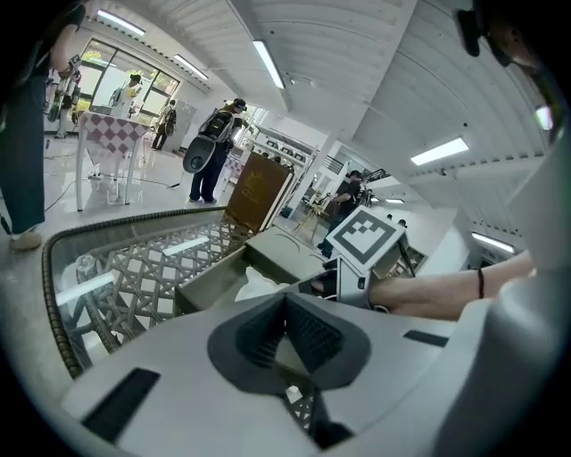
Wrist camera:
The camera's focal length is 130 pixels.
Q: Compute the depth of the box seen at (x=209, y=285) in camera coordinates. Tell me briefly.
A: Somewhere near 0.6ft.
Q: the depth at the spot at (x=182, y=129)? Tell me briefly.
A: Around 11.4ft.
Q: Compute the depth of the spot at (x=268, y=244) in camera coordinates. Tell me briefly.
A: That's 1.0ft.
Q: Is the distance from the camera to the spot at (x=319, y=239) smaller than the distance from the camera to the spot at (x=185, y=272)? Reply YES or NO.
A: NO
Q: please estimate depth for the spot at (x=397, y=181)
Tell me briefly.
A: About 11.5ft from the camera.
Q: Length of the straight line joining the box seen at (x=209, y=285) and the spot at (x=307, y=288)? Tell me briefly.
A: 0.5ft
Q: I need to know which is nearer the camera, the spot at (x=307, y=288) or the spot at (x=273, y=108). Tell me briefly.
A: Closer: the spot at (x=307, y=288)
